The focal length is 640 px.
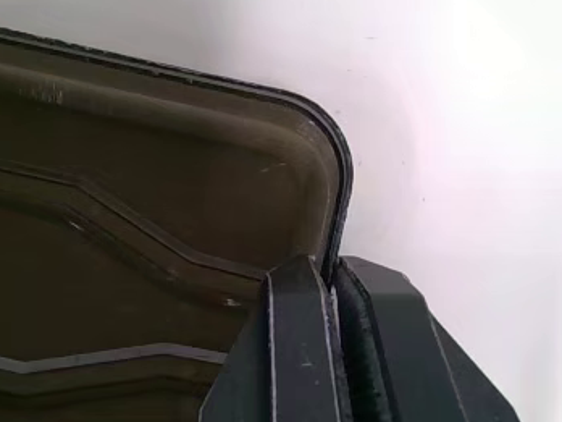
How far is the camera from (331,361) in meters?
0.069

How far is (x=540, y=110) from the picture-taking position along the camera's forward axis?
12.3 cm

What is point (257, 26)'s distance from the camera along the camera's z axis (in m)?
0.119

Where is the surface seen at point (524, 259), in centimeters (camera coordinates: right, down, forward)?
(4.3, 0.9, 11.6)

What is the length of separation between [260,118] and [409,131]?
27mm

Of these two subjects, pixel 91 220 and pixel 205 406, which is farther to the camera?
pixel 91 220

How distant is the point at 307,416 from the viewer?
0.203 feet

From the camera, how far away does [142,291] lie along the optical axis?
105 millimetres

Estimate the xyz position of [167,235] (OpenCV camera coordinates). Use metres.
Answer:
(-0.019, 0.004, 0.106)

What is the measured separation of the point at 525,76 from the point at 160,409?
9.0cm

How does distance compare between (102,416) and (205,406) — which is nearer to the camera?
(205,406)

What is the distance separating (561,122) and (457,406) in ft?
0.250

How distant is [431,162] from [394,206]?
0.011 m

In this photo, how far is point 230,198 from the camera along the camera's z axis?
107 mm

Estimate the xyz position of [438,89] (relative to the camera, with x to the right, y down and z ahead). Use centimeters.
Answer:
(2.9, -2.2, 12.1)

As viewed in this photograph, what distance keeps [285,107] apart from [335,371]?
0.058 meters

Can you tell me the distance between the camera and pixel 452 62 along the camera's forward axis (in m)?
0.123

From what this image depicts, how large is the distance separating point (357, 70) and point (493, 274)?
0.144ft

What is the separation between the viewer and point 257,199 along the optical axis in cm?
10.7

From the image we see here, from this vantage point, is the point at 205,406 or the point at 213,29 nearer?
the point at 205,406

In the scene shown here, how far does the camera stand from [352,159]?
4.49 inches
